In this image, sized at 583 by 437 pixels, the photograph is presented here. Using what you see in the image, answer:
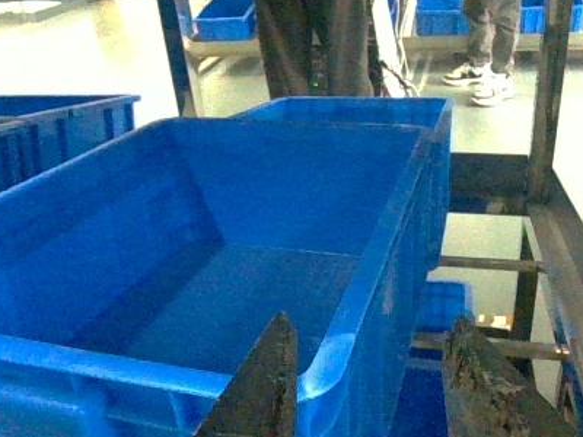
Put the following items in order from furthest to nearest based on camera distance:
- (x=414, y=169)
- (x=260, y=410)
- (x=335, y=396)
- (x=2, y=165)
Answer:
(x=2, y=165) → (x=414, y=169) → (x=335, y=396) → (x=260, y=410)

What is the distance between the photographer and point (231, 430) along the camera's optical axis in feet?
0.241

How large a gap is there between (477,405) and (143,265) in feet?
2.036

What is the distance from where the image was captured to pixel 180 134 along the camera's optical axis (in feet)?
2.282

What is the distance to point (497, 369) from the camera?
8.3cm

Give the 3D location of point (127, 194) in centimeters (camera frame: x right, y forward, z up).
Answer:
(-17.6, 63.5, 2.6)

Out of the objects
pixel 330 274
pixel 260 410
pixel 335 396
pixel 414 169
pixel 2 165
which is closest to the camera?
pixel 260 410

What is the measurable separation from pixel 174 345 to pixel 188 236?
0.198 m

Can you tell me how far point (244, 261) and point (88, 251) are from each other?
0.186 metres

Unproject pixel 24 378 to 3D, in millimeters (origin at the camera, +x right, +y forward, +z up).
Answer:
(-130, 290, -78)

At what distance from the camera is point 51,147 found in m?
0.971

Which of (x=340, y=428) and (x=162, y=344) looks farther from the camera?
(x=162, y=344)

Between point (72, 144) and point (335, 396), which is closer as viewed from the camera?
point (335, 396)

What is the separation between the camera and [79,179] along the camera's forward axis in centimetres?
55.9

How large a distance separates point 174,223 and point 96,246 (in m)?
0.137

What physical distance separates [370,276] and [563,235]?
24.09 inches

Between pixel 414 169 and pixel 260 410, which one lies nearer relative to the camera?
pixel 260 410

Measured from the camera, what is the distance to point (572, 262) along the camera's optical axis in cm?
75.7

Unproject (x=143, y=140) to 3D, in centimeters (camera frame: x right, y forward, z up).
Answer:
(-16.5, 65.5, 8.7)

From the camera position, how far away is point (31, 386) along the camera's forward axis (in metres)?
0.288

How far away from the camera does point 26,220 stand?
50.2cm

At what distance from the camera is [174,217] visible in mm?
716
